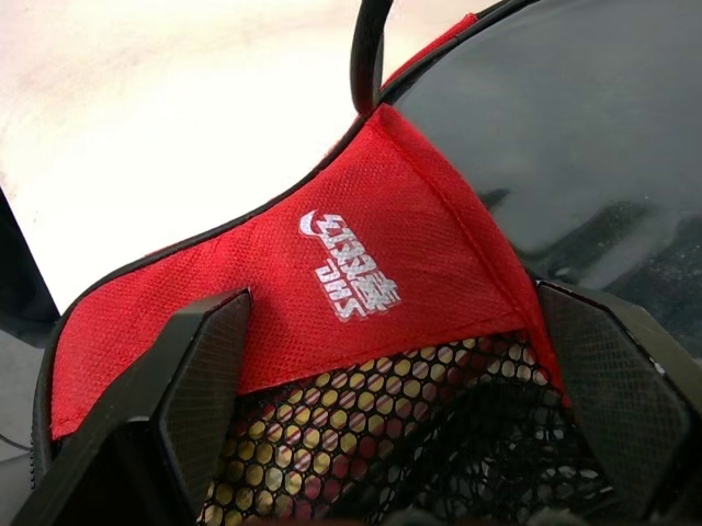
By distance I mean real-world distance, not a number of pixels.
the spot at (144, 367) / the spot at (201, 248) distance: 6 centimetres
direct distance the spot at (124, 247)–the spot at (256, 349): 8 centimetres
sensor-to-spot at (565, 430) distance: 9 centimetres
